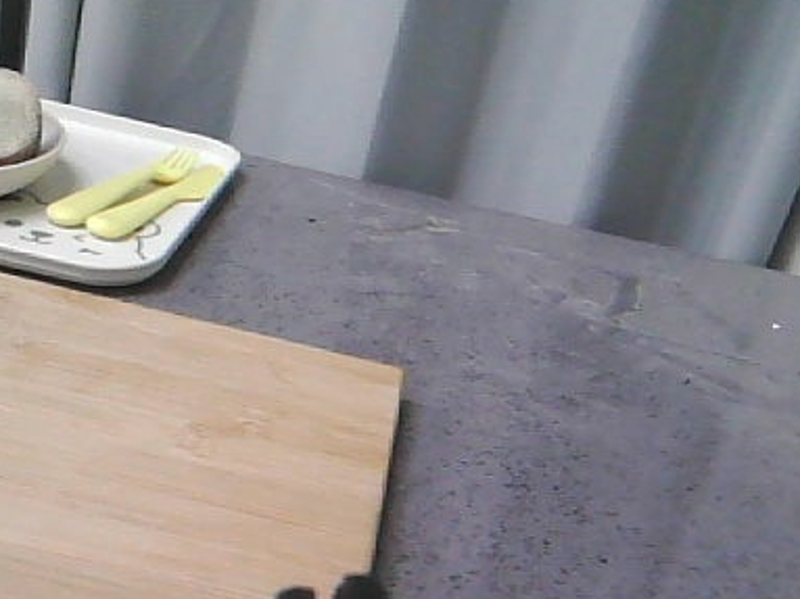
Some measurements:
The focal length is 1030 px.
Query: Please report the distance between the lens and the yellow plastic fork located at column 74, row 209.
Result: 55.3 centimeters
